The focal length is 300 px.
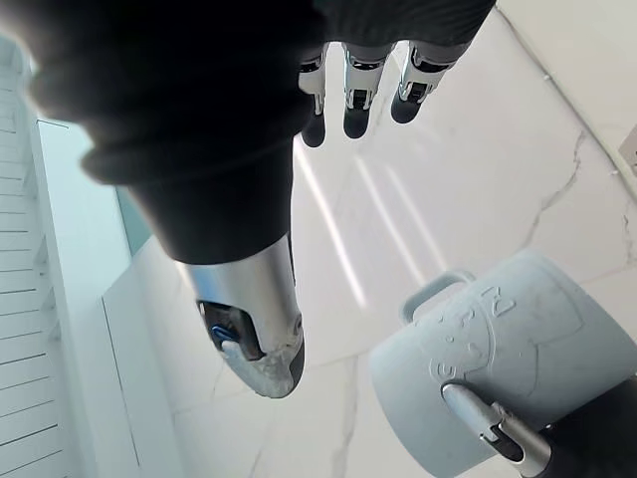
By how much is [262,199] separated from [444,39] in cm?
7.2

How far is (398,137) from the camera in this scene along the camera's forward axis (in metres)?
0.775

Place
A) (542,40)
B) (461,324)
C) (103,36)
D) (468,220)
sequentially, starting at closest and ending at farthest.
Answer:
1. (103,36)
2. (461,324)
3. (542,40)
4. (468,220)

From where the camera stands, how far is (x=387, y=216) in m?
0.783

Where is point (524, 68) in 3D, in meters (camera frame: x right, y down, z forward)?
(0.382, -0.329, 0.540)

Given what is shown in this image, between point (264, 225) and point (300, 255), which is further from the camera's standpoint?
point (300, 255)

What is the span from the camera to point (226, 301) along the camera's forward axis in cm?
6.8

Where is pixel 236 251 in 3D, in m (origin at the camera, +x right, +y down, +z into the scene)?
(-0.015, 0.000, 0.061)

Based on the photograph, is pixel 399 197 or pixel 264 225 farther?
pixel 399 197

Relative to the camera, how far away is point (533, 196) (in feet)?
1.922

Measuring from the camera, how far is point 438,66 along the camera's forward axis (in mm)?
118

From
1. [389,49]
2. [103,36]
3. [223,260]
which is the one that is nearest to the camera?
[103,36]

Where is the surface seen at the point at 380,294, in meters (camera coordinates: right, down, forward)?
(0.180, 0.112, 0.783)

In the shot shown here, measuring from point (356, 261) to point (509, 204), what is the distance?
0.373m

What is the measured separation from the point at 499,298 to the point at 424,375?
57 millimetres

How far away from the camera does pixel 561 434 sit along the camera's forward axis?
138 mm

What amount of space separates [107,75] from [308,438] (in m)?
0.969

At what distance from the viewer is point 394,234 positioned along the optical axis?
0.768 m

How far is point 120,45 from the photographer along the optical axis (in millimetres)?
41

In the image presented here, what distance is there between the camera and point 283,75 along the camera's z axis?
5.8 centimetres

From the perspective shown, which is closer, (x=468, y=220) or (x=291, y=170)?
(x=291, y=170)

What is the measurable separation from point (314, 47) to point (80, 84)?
0.045 metres

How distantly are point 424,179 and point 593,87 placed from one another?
346 mm
